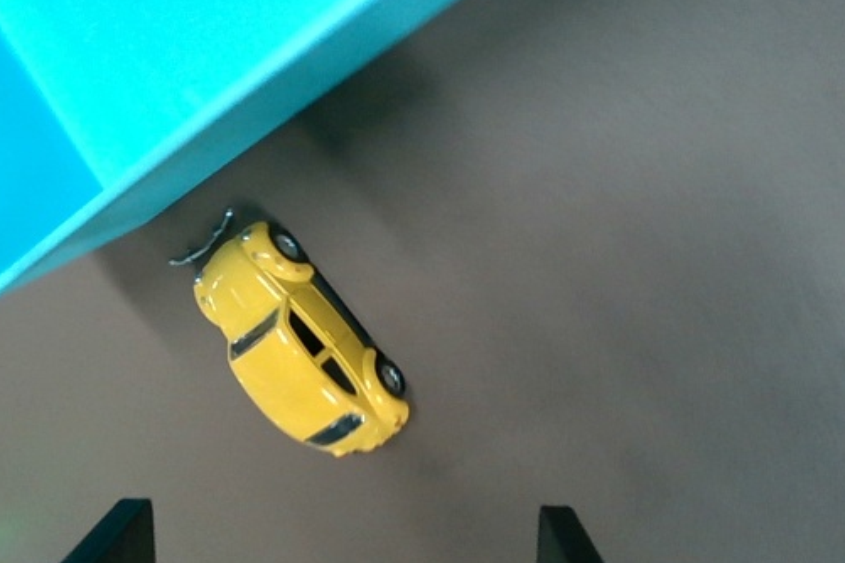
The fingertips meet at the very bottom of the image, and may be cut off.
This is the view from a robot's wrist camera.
Q: Exercise: find the lateral displacement from the fingertips to the teal bin located at (48,34). Give it in cm. Tell me briefly.
A: 13.3 centimeters left or so.
Q: Camera view: the yellow beetle car located at (306,361) left or right of the gripper? Tell me briefly.
A: I'd say left.
Q: Would the jaws have to travel up or down in the wrist-cam image to be aimed directly at the yellow beetle car located at (306,361)? Answer in a sentence.
A: Head up to aim at the yellow beetle car located at (306,361).
Q: How much reach is still needed along the approach axis to get level with the yellow beetle car located at (306,361), in cm? Tell me briefly.
A: I'd say 8.6 centimeters.
Q: The teal bin located at (48,34): does the gripper go up or down in its camera picture to point straight at it? Tell me briefly.
A: Needs to go up.
Q: Would the hand remain short of the teal bin located at (48,34) following a 8 centimeters forward move along its axis? Return a boolean.
A: true
